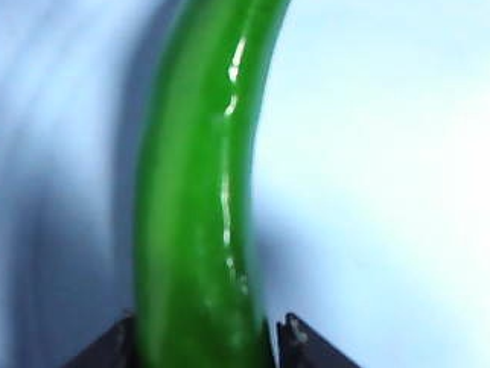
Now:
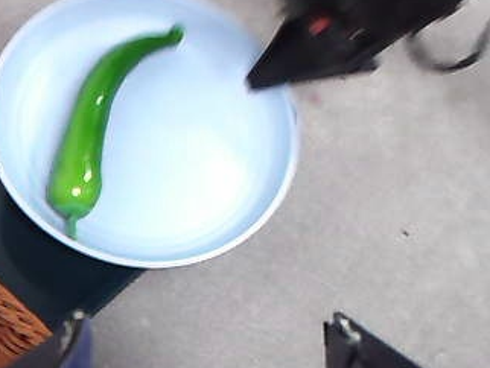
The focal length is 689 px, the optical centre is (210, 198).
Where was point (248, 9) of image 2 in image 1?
out of view
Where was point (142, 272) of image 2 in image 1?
hidden
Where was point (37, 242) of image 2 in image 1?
out of view
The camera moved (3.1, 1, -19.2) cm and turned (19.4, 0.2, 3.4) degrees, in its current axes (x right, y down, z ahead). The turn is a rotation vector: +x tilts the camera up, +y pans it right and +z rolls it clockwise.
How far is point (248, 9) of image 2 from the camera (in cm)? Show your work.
In image 1: out of view, so can't triangulate
Depth ≈ 60.1 cm
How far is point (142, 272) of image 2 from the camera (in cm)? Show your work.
In image 1: hidden, so can't triangulate
Depth ≈ 44.8 cm
